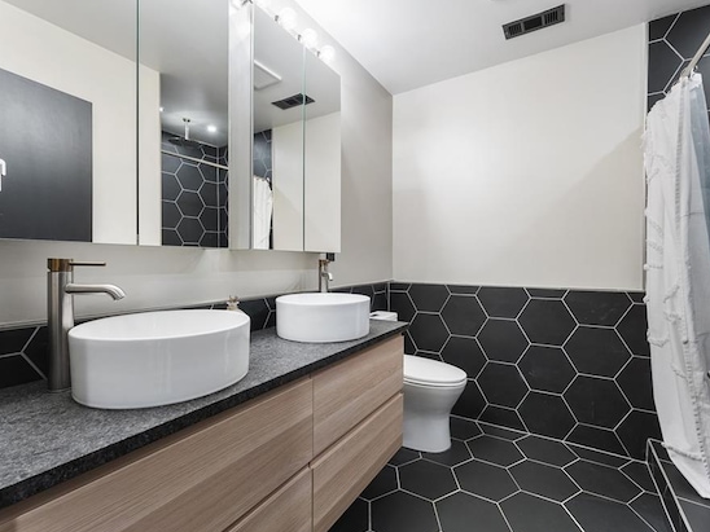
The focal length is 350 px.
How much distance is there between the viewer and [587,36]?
2009mm

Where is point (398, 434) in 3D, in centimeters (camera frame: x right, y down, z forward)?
(20, 76, 159)

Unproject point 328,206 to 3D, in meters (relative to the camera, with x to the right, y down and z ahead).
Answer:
(-0.15, -0.34, 1.99)

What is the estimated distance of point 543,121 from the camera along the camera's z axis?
7.08 feet

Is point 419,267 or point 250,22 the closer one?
point 250,22

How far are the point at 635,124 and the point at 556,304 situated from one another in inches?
42.7

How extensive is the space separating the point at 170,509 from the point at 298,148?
5.08 ft

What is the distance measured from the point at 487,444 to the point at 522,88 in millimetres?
2214

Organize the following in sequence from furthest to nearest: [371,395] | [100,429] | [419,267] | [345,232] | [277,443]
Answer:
[419,267] → [345,232] → [371,395] → [277,443] → [100,429]

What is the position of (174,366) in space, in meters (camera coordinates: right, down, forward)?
(-0.39, 0.22, 0.77)

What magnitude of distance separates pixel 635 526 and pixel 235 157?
2.27m

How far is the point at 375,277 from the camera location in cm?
250

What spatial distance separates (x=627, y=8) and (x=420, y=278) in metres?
1.88

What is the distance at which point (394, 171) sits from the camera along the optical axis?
2703mm

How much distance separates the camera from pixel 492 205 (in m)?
2.32

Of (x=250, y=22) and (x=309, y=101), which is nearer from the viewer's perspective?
(x=250, y=22)

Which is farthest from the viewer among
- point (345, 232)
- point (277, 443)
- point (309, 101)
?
point (345, 232)

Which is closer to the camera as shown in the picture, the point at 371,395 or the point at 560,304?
the point at 371,395

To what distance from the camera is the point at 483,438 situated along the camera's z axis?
7.11 feet

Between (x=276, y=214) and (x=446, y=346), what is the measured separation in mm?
1528

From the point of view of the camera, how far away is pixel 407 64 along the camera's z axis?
7.57 ft

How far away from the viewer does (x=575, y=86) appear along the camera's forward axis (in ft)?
6.79

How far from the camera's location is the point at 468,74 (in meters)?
2.40
